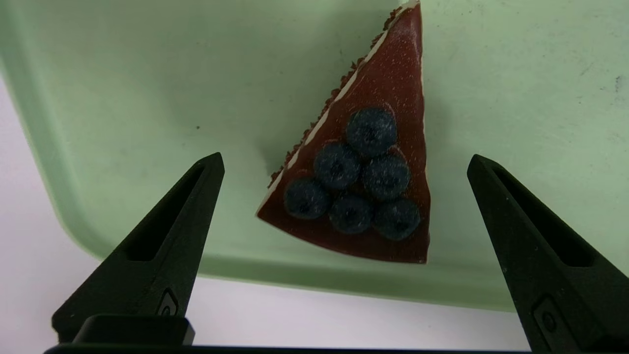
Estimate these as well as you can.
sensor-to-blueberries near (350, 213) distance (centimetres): 11
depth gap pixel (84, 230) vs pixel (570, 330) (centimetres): 13
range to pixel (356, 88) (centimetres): 10
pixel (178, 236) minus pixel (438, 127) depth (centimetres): -6
